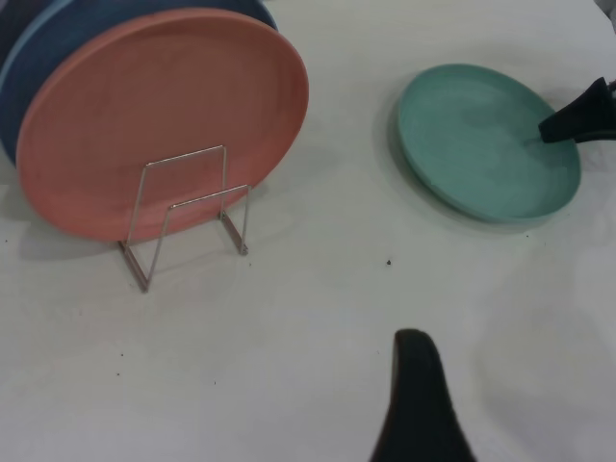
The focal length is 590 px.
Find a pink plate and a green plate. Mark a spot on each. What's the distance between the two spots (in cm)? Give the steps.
Pink plate: at (176, 82), depth ~ 37.7 cm
Green plate: at (469, 119), depth ~ 61.4 cm
Difference across the image ~ 24.9 cm
Depth difference = 61.4 - 37.7 = 23.7 cm
Total distance = sqrt(difference across the image**2 + depth difference**2) = sqrt(24.9**2 + 23.7**2) = 34.4 cm
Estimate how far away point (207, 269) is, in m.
0.462
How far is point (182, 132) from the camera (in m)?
0.416
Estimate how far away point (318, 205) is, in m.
0.521
